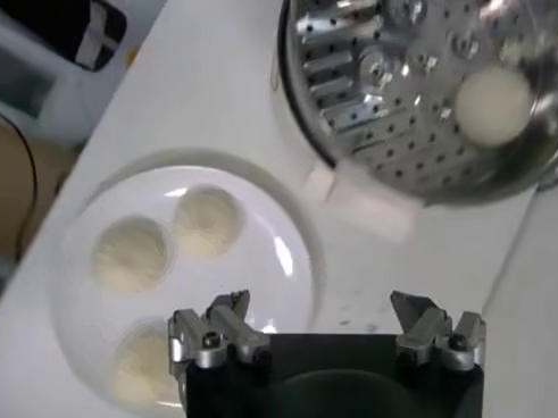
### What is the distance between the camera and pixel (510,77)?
34.2 cm

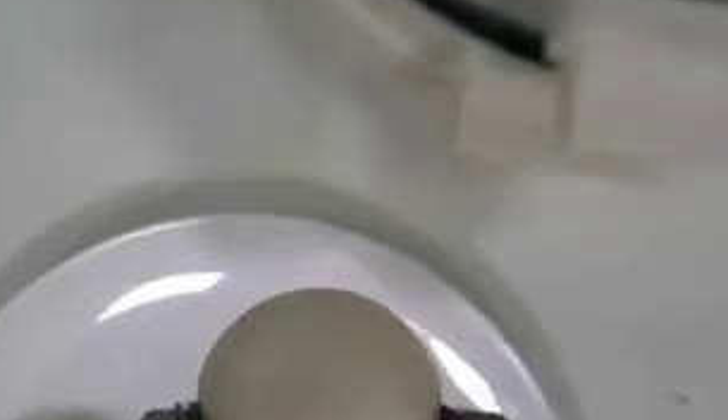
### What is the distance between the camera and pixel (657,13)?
20.8 cm

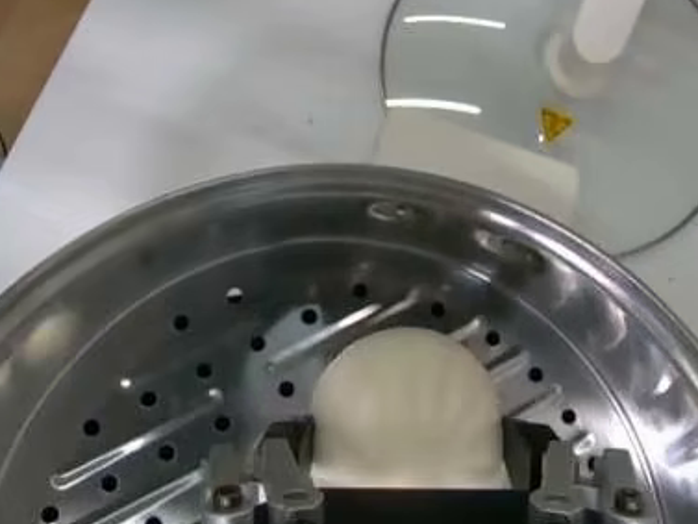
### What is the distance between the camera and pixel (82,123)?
44.7 cm

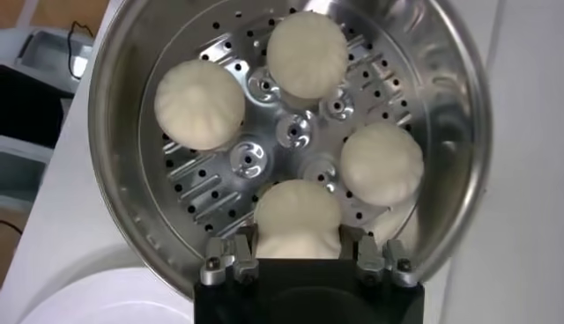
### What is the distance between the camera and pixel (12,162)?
84.9 cm

